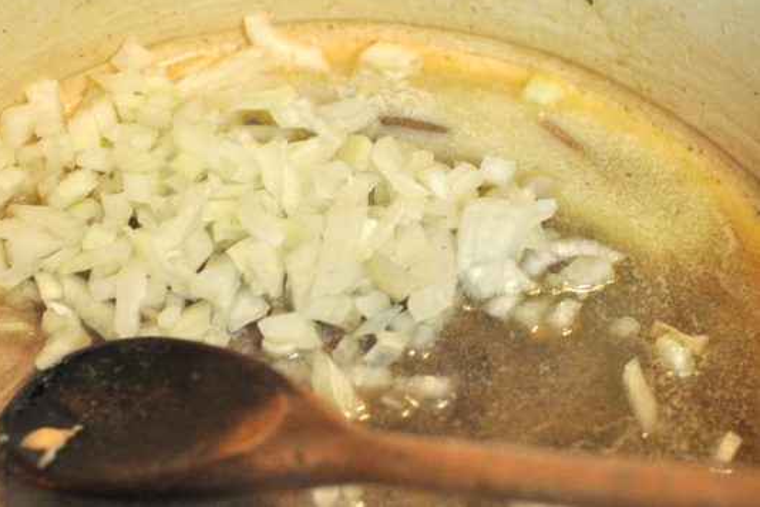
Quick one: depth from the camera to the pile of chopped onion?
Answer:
30.0 cm
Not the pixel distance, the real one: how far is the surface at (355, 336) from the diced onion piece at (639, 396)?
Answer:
5.9 cm
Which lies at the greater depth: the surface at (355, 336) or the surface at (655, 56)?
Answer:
The surface at (655, 56)
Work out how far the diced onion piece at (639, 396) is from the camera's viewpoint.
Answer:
29.3 cm
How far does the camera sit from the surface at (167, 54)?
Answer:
35.9 cm
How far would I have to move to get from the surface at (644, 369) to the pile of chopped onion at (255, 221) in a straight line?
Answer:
8.6 cm
